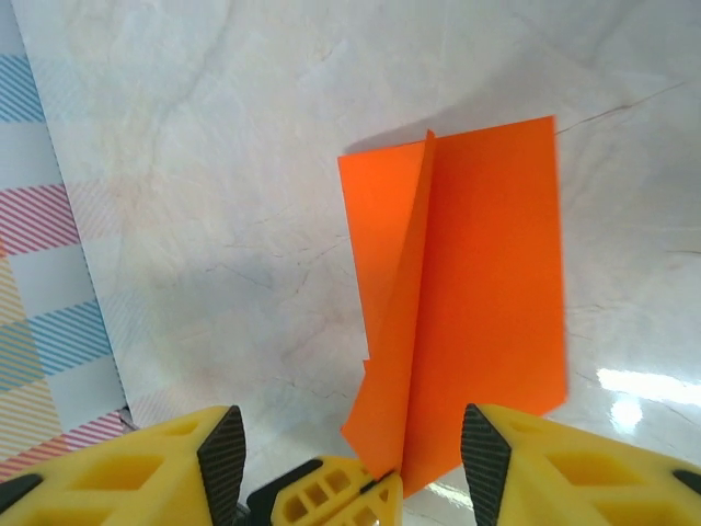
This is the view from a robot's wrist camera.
Tell me which of the surface at column 243, row 173 and the surface at column 510, row 465 is more distant from the lens. Answer: The surface at column 243, row 173.
Find the depth of the surface at column 261, row 284. Measure in centimetres. Answer: 28.4 centimeters.
Looking at this photo, is the surface at column 248, row 347 or the surface at column 680, row 330 farther from where the picture was taken? Answer: The surface at column 248, row 347.
please estimate depth for the surface at column 461, row 267
Measure in centimetres. Answer: 17.4 centimeters.
i need the depth for the surface at column 667, row 196
Measure in centimetres. Answer: 12.2 centimeters.
Estimate the true distance between the surface at column 510, row 465 and the surface at column 680, row 330. Measure in centimetres. Answer: 9.7 centimeters.
How far is it from the surface at column 667, row 196 over to the surface at column 243, row 173, in centimetres? Answer: 21.5 centimeters.
how far is it the surface at column 461, row 267 to the surface at column 261, row 284
Measure in centimetres. Answer: 15.1 centimeters.
